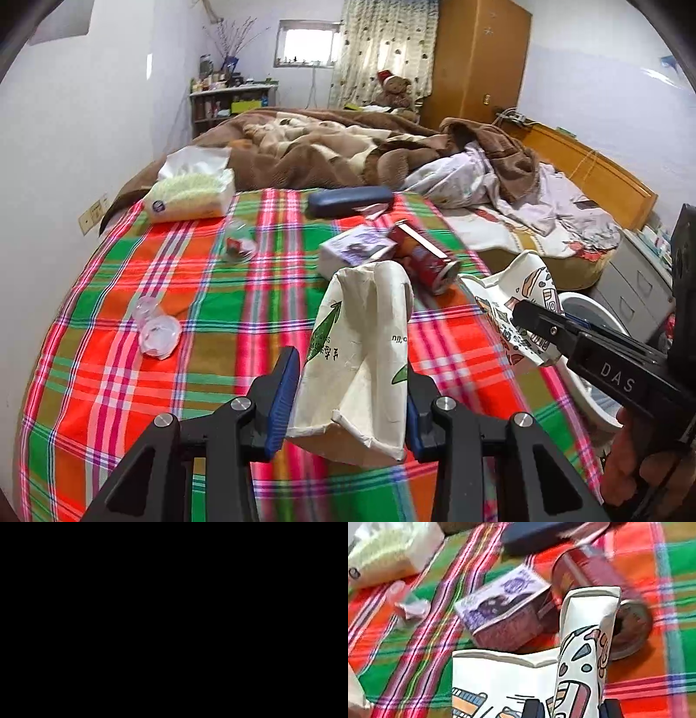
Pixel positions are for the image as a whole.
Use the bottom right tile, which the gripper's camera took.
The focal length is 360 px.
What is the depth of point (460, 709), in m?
0.13
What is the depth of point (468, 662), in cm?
14.4
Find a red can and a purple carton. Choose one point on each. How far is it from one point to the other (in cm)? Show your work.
Red can: pixel (589, 571), depth ≈ 24.5 cm
Purple carton: pixel (505, 609), depth ≈ 26.1 cm
Offset in the image plane ≈ 6.6 cm
Depth offset = 26.1 − 24.5 = 1.6 cm
Straight-line distance = √(offset in the image plane² + depth offset²) = √(6.6² + 1.6²) = 6.8 cm
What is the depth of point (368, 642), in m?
0.35
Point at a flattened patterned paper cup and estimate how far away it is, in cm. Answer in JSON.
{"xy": [575, 690], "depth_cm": 10.0}
